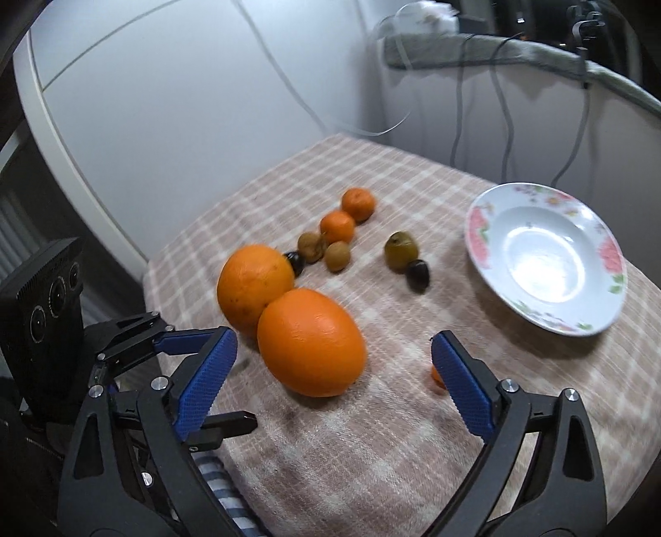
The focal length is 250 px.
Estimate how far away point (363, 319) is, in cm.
20.3
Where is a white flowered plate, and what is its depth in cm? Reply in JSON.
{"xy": [540, 248], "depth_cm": 18.7}
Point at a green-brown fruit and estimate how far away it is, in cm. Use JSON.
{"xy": [400, 250], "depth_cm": 21.3}
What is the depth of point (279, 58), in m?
0.346
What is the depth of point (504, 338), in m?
0.156
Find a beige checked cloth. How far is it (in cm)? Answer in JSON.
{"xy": [372, 461], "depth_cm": 12.5}
